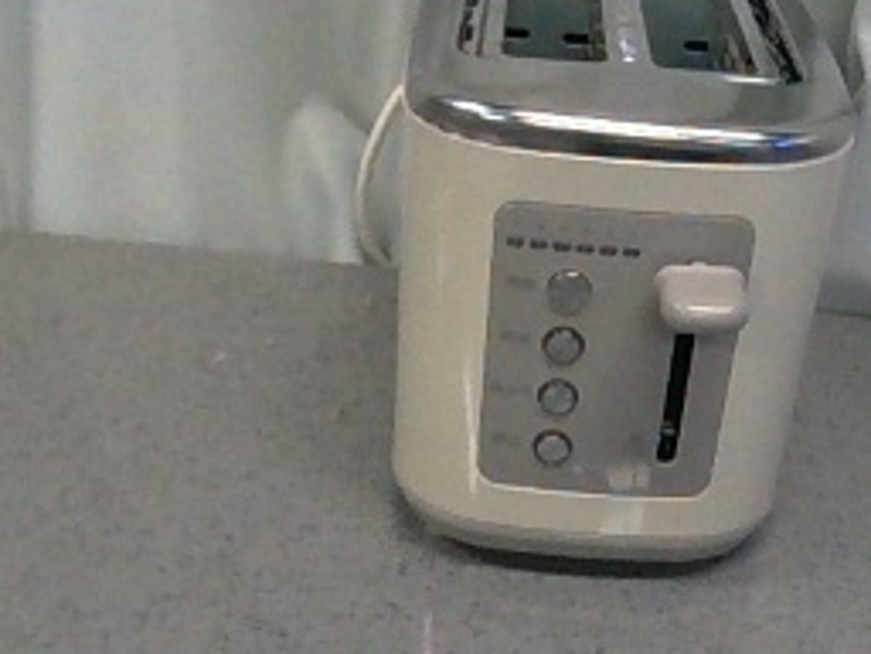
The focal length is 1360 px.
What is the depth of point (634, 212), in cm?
43.0
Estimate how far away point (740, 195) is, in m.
0.428
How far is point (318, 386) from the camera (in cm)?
63.3
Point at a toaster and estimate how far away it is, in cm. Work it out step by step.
Location: (627, 110)
Edges: (400, 233), (817, 266)
Span in pixels = √((817 - 400)² + (266 - 233)²) = 418 px
Real span ≈ 13.9 cm
Distance from the camera = focal length × real span / span in pixels = 1360 × 13.9 / 418 = 45.2 cm
